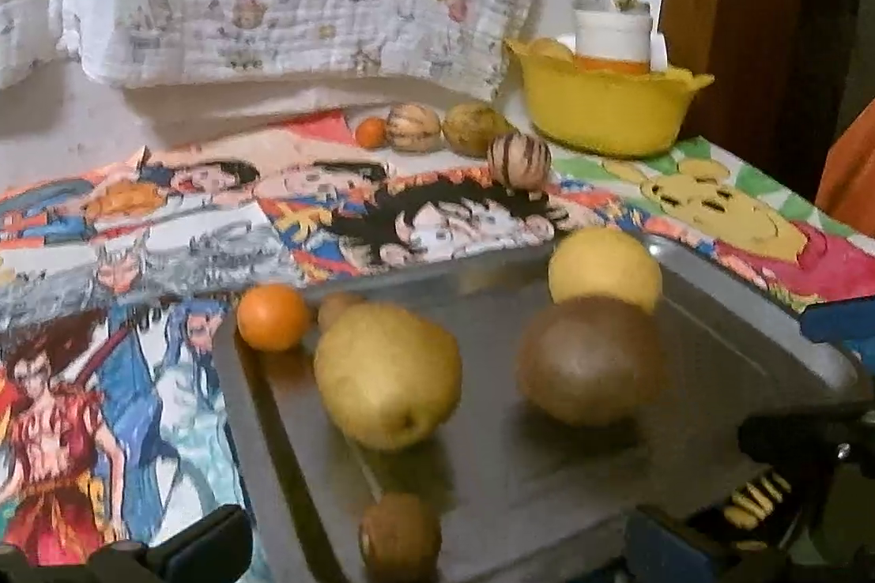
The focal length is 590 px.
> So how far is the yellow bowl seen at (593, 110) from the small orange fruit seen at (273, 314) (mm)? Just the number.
407
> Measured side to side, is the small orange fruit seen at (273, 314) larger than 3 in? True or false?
False.
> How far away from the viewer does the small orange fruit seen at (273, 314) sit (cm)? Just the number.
26.5
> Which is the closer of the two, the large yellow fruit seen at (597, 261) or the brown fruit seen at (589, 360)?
brown fruit
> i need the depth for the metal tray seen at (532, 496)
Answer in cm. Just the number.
21.9
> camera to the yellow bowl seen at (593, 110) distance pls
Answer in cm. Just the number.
51.7
